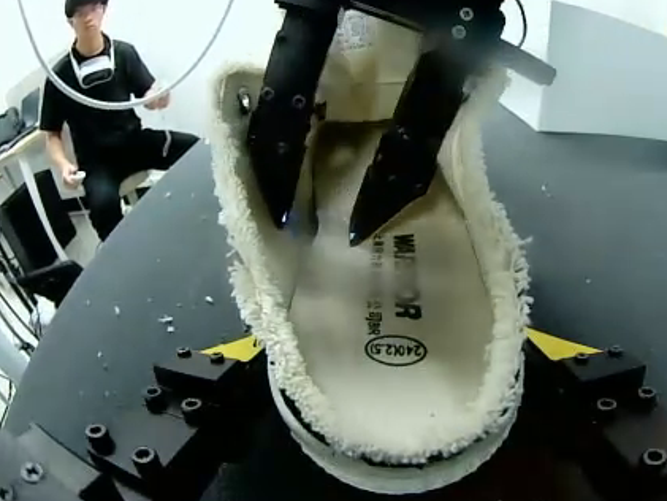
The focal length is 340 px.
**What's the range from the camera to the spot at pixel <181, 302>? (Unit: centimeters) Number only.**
15.6

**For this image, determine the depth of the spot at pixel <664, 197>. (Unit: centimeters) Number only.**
16.7

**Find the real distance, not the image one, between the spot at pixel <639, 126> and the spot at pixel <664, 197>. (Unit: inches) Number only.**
6.5

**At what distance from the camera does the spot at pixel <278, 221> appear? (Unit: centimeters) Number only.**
13.1

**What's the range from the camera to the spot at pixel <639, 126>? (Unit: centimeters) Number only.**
25.1

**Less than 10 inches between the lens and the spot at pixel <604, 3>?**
No

